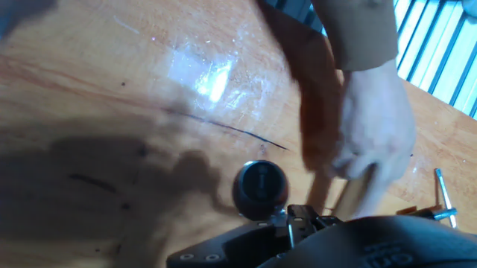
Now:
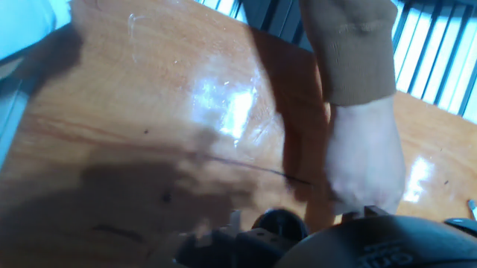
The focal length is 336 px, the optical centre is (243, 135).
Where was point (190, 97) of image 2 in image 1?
[169, 52]
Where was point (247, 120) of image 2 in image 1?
[226, 82]
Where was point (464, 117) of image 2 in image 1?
[433, 95]
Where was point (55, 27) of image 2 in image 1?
out of view
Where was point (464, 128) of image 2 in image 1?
[432, 105]
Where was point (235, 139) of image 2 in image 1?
[213, 99]
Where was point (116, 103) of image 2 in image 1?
[93, 52]
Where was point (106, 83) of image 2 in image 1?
[84, 30]
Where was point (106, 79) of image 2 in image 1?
[84, 26]
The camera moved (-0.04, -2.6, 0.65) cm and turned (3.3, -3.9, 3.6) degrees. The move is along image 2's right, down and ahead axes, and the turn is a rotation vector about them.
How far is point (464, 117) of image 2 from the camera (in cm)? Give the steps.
Same point in image 1: (433, 95)
Lens distortion: small
Corrected for the turn = (433, 95) rotated by (-3.3, 3.9, -3.6) degrees = (461, 100)
Parallax in y = 100 − 117 = -17 px
Pixels from centre = 100 − 135 = -35 px
Depth = (focal length × move down − pixels from centre × move ahead) ÷ parallax = (336 × (-2.6) − (-35) × 0.65) ÷ (-17) = (-873.6 − (-22.75)) ÷ (-17) = -850.85 ÷ (-17) = 50.1 cm
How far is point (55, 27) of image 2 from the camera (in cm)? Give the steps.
Same point in image 1: out of view, so can't triangulate
Depth by eye ≈ 25.9 cm
